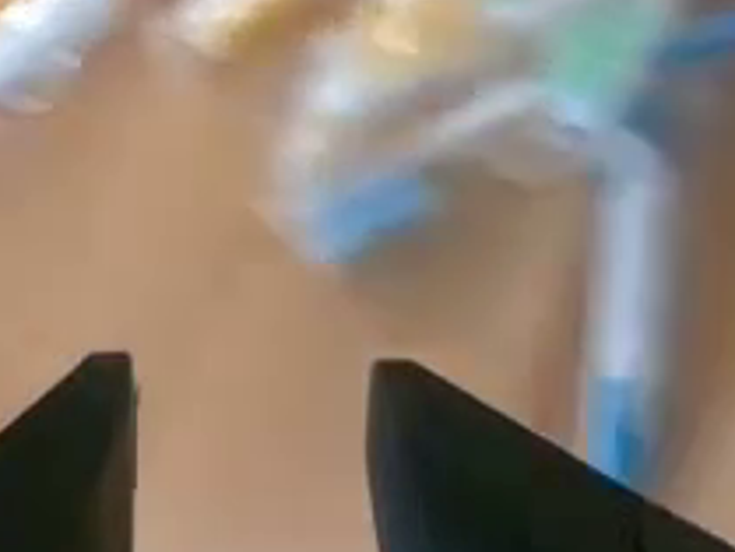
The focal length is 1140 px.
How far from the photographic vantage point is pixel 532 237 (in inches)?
10.29

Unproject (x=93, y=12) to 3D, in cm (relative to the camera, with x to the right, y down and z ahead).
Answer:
(-6.5, -6.3, 26.3)

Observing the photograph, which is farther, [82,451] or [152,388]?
[152,388]

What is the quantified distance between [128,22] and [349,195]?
0.232 ft

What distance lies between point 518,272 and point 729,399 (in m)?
0.050

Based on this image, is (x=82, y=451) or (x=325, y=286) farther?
(x=325, y=286)

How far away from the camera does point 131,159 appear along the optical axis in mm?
269

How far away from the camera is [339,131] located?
20.9cm

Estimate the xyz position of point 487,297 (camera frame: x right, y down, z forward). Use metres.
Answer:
(0.025, 0.004, 0.262)

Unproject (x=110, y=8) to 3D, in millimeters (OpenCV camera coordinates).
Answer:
(-61, -64, 263)

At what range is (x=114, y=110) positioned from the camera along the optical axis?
0.883 ft

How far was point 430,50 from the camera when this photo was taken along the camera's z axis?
0.673ft

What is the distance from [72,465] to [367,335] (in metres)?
0.186

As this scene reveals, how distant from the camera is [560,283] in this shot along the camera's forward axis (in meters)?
0.260

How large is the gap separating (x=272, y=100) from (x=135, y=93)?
0.033 meters

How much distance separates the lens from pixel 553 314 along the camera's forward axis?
260mm

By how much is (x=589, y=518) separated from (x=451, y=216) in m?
0.189

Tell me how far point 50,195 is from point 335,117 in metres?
0.096

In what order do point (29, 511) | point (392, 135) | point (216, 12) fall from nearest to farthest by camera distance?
point (29, 511), point (392, 135), point (216, 12)

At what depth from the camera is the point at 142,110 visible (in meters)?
0.269

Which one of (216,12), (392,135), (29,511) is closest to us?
(29,511)

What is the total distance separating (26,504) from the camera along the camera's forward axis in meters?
0.073
